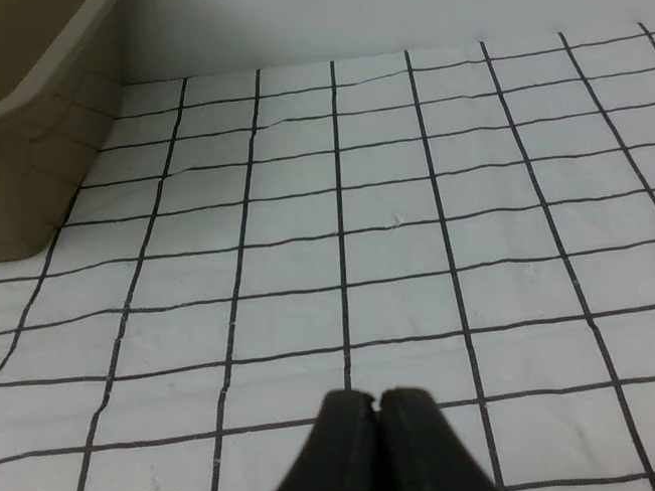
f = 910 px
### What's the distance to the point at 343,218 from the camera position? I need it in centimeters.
Somewhere near 45.3cm.

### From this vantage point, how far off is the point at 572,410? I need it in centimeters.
The point at 572,410 sits about 32.8cm away.

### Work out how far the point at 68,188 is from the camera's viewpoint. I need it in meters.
It's 0.494m away.

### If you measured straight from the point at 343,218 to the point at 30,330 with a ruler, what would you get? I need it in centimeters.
roughly 15.5cm

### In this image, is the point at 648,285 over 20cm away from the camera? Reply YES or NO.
YES

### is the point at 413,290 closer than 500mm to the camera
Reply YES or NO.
YES

